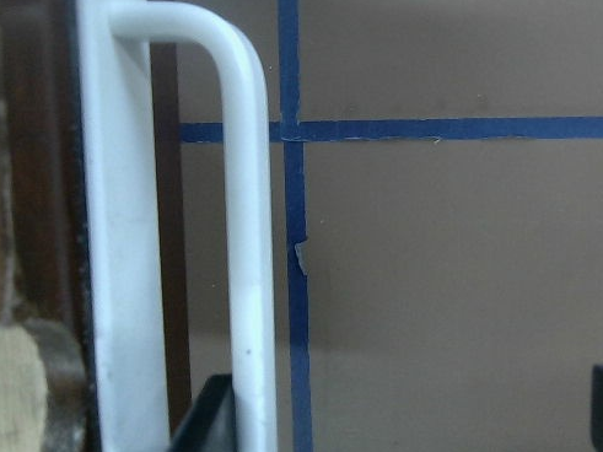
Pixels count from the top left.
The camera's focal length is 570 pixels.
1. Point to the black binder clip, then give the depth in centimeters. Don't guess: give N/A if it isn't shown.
N/A
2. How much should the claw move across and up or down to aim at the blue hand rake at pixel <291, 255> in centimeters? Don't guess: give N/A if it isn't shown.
N/A
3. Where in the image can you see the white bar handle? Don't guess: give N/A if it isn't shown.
<251, 247>
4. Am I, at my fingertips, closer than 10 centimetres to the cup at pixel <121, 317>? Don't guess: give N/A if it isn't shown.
N/A
